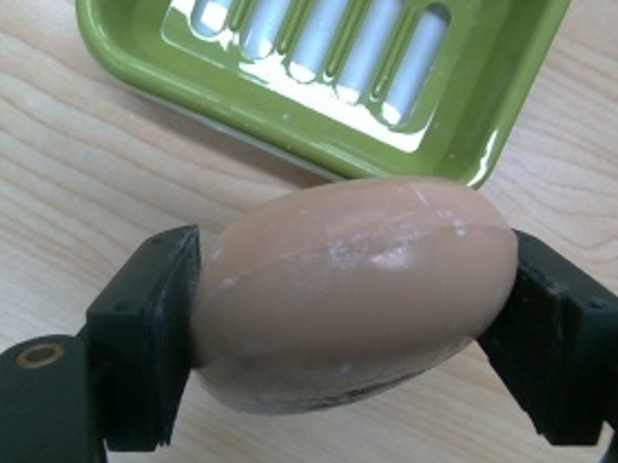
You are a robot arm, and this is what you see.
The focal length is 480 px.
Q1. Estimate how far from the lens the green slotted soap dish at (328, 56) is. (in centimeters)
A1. 16.7cm.

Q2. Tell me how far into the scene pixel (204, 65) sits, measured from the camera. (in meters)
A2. 0.161m.

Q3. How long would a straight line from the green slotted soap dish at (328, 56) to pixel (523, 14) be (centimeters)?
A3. 6.2cm.

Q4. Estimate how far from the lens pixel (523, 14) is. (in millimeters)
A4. 147mm.

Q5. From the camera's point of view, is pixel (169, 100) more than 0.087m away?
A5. Yes.

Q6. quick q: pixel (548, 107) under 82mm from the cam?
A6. No.

